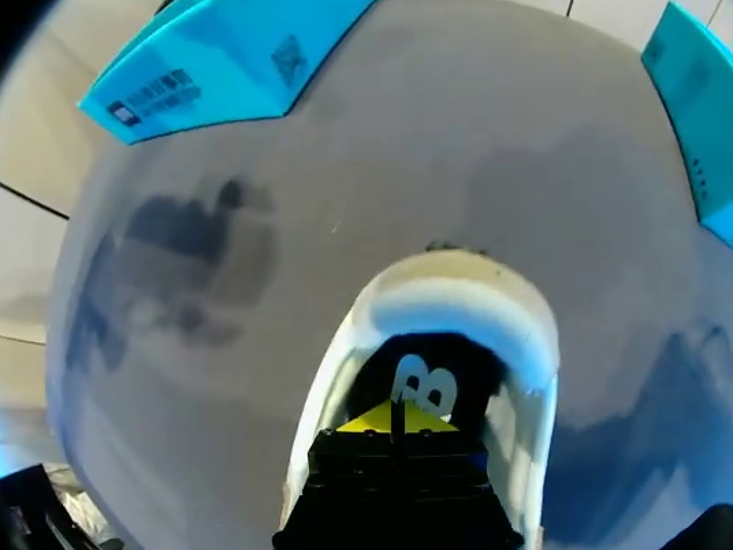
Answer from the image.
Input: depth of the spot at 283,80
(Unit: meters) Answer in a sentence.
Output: The photo places the spot at 283,80 at a depth of 0.206 m.
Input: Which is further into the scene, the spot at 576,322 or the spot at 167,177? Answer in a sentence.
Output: Seen from the camera, of the spot at 576,322 and the spot at 167,177 the further one is the spot at 167,177.
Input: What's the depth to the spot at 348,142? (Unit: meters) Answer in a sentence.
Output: The camera is separated from the spot at 348,142 by 0.209 m.
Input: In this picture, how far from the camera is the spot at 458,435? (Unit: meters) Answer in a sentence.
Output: The z-distance from the camera to the spot at 458,435 is 0.076 m.
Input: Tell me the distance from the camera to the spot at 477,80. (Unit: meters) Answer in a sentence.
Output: The estimated depth of the spot at 477,80 from the camera is 0.203 m.
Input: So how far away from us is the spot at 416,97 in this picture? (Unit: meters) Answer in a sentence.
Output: The spot at 416,97 lies at roughly 0.208 m from the camera.
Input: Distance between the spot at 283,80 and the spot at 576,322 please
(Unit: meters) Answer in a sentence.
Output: The spot at 283,80 and the spot at 576,322 are 0.296 m apart.
